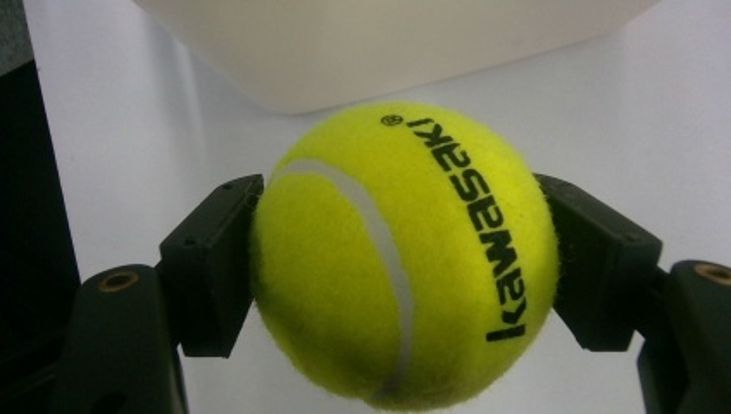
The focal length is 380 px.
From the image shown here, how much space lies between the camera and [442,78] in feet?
0.74

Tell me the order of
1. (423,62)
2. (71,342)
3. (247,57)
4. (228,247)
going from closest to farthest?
1. (71,342)
2. (228,247)
3. (247,57)
4. (423,62)

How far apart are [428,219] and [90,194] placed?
0.830ft

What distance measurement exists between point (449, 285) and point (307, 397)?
0.20 meters

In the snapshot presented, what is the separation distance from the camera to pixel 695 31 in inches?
9.08

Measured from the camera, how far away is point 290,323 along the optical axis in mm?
73

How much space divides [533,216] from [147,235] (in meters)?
0.24

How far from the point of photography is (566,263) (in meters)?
0.09

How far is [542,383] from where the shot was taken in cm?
22.9

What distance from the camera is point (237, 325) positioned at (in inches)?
3.23

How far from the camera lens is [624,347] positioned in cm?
7.8

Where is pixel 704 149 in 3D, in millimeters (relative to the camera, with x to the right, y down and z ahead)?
(209, -35, 229)

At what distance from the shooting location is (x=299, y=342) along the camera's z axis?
74 millimetres

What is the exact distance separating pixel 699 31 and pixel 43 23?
0.41 meters

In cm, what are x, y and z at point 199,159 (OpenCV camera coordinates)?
(-10.4, -3.0, 23.5)

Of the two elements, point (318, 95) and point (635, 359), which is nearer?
point (318, 95)

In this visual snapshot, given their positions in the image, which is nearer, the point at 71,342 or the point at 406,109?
the point at 71,342
